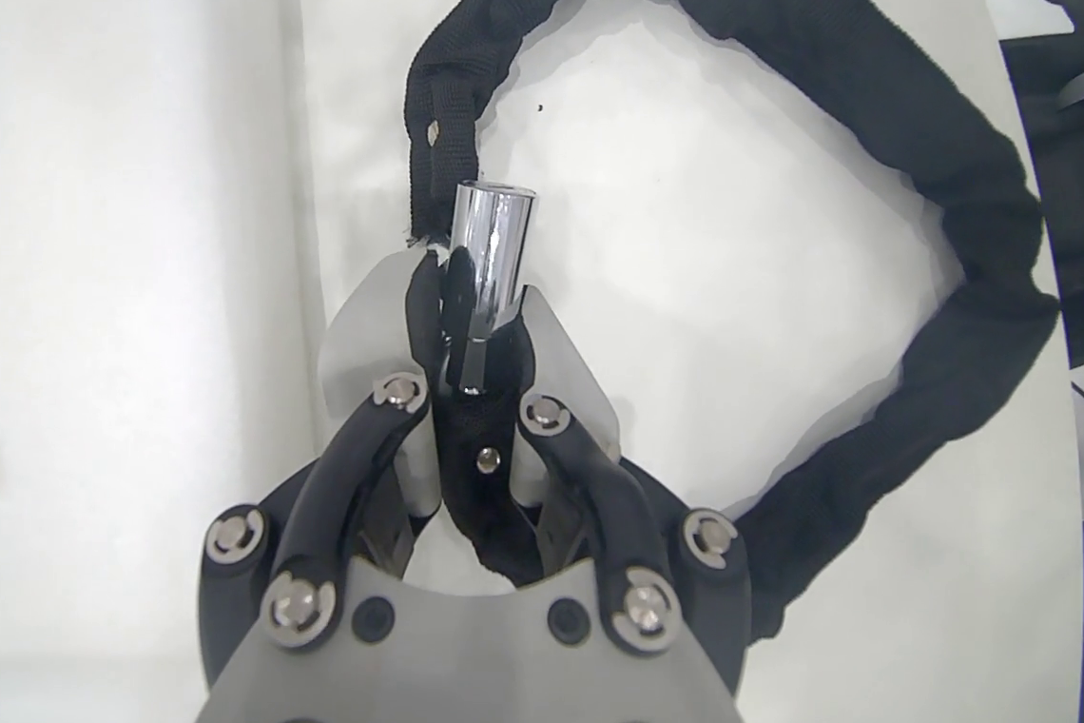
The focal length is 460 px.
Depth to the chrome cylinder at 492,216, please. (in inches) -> 4.1 inches.
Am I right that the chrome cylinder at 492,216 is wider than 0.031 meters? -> No.
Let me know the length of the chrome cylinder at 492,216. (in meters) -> 0.049 meters.
